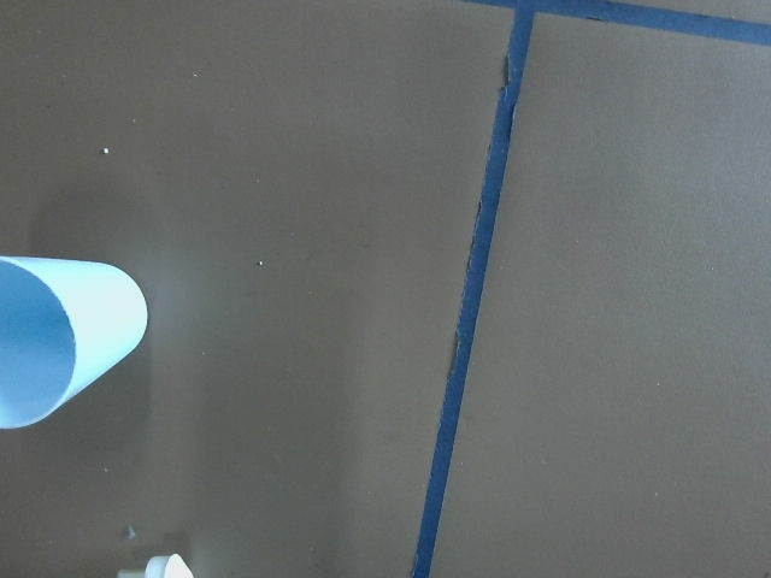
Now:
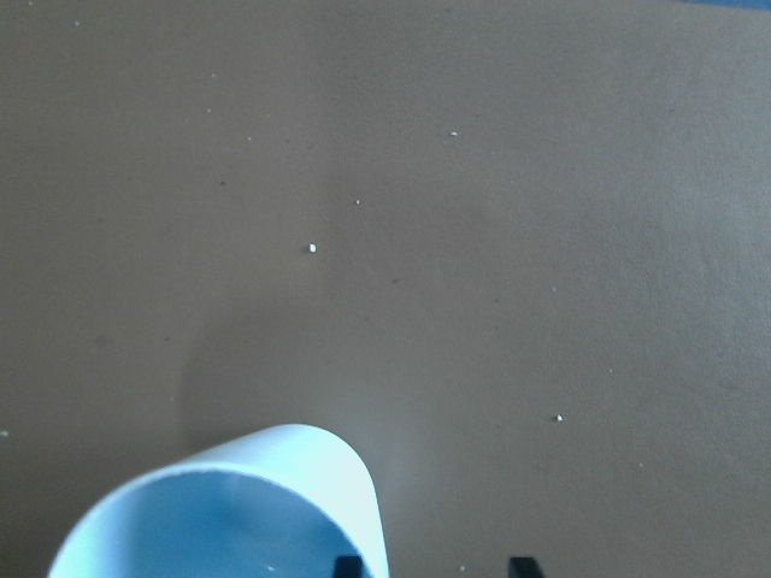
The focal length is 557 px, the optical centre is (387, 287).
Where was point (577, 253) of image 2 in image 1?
[273, 158]
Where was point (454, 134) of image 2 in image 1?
[195, 75]
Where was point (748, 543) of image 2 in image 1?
[374, 343]
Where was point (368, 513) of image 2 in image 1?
[107, 301]
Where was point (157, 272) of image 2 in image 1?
[10, 165]
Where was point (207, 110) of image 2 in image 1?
[36, 56]
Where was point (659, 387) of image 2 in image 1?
[322, 245]
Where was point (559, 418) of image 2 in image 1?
[261, 263]
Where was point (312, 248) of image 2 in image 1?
[106, 151]
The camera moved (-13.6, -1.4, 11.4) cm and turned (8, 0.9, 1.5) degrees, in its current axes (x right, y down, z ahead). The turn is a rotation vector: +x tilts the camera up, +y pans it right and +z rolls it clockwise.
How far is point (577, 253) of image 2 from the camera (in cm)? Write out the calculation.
Match in image 1: (273, 158)
Lens distortion: small
Without the rotation = (273, 158) rotated by (-8, -0.9, -1.5) degrees = (264, 241)
Shift in x = 264 - 577 = -313 px
Pixels from centre = 264 - 387 = -123 px
Depth = (focal length * move right - pixels from centre * move ahead) / shift = (557 * (-13.6) - (-123) * 11.4) / (-313) = (-7575.2 - (-1402.2)) / (-313) = -6173 / (-313) = 19.7 cm
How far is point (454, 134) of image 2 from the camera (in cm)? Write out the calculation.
Match in image 1: (195, 75)
Lens distortion: small
Without the rotation = (195, 75) rotated by (-8, -0.9, -1.5) degrees = (189, 164)
Shift in x = 189 - 454 = -265 px
Pixels from centre = 189 - 387 = -198 px
Depth = (focal length * move right - pixels from centre * move ahead) / shift = (557 * (-13.6) - (-198) * 11.4) / (-265) = (-7575.2 - (-2257.2)) / (-265) = -5318 / (-265) = 20.1 cm
